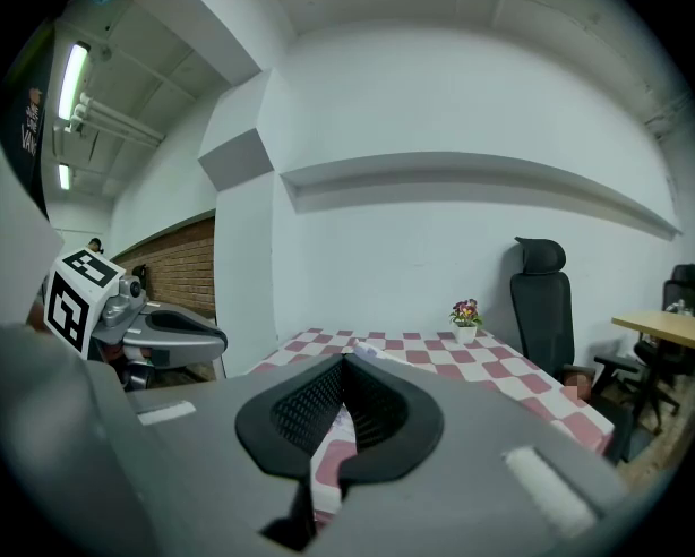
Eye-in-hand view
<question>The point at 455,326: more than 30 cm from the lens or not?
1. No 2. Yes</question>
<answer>2</answer>
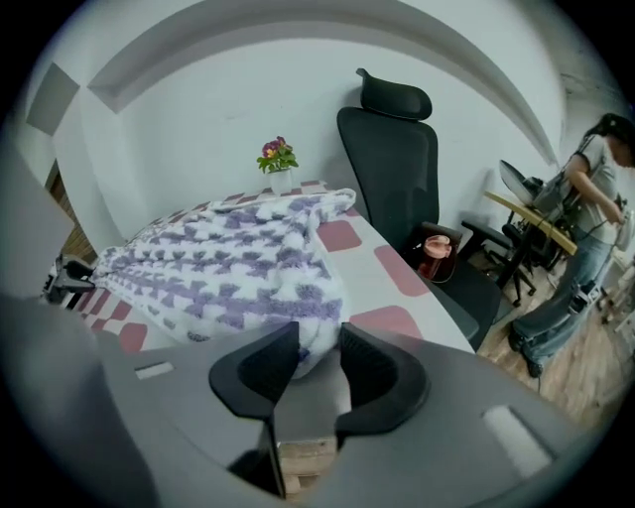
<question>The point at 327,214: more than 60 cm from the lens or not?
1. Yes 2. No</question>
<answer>2</answer>
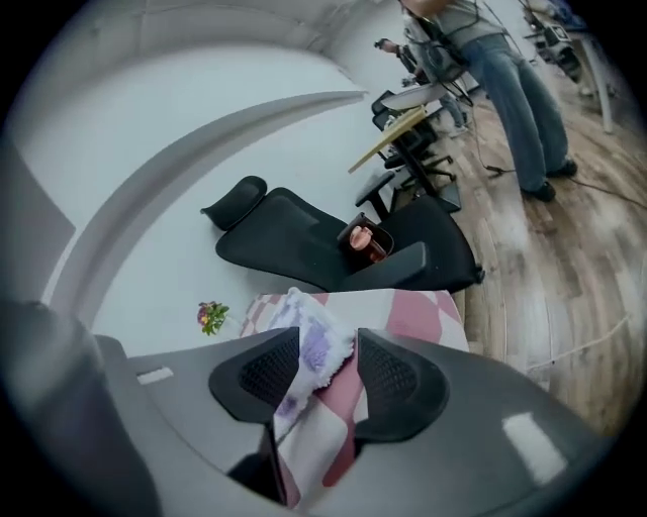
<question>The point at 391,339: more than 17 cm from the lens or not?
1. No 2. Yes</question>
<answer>1</answer>
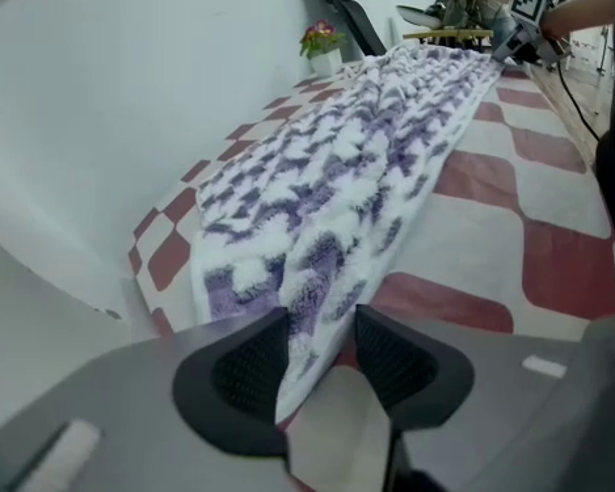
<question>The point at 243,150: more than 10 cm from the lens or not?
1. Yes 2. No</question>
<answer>1</answer>
